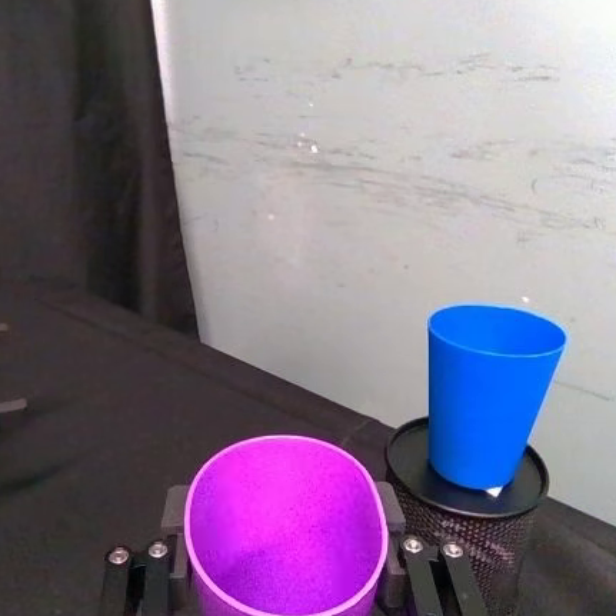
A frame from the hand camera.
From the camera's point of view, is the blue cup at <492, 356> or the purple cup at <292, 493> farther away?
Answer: blue cup
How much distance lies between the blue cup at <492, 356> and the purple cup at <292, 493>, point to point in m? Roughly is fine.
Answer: 0.13
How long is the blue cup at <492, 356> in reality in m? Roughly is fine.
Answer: 0.10
